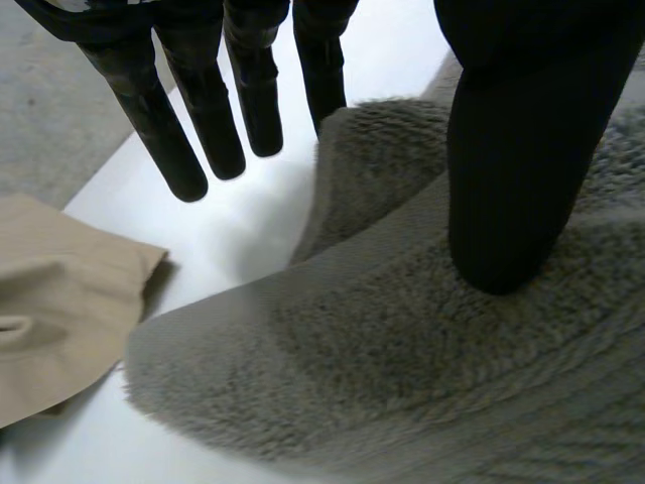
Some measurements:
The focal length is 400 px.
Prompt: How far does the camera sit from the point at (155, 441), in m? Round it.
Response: Its depth is about 0.15 metres.

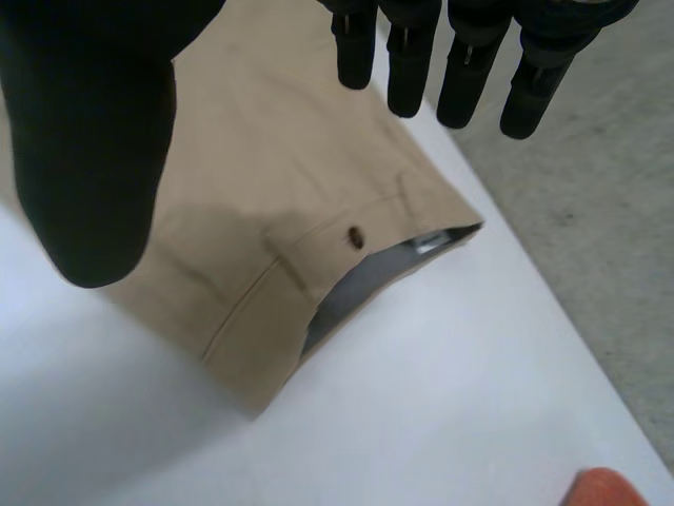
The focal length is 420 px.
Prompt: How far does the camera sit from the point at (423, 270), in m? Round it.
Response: Its depth is about 0.39 metres.

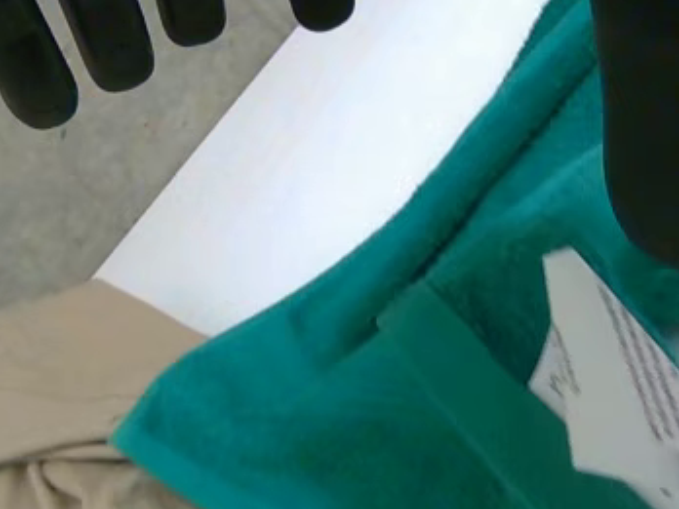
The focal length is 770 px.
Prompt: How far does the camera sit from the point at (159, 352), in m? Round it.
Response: Its depth is about 0.39 metres.

